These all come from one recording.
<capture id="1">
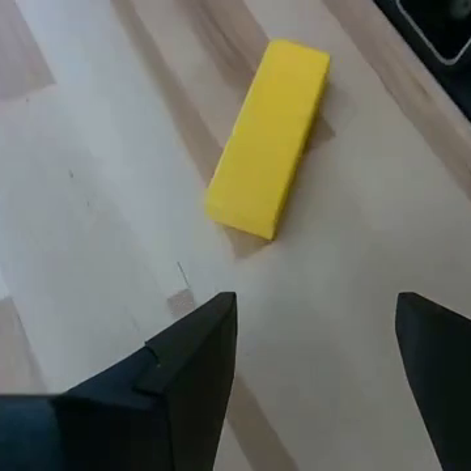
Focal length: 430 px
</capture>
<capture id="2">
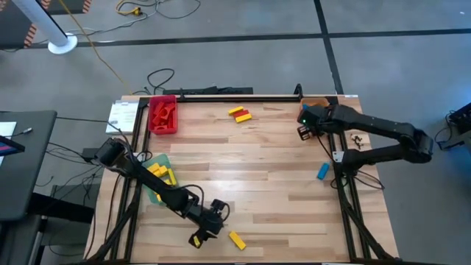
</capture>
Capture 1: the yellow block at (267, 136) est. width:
3 centimeters
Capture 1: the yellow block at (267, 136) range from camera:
15 centimeters
